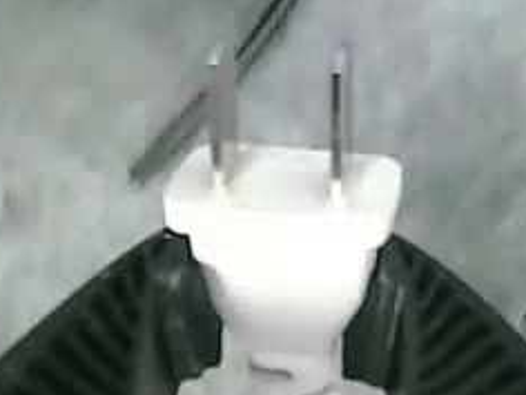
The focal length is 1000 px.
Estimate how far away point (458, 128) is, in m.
0.193
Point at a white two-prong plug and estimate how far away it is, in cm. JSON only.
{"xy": [286, 228], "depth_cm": 10.8}
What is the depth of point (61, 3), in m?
0.172
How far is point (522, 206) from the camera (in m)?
0.201
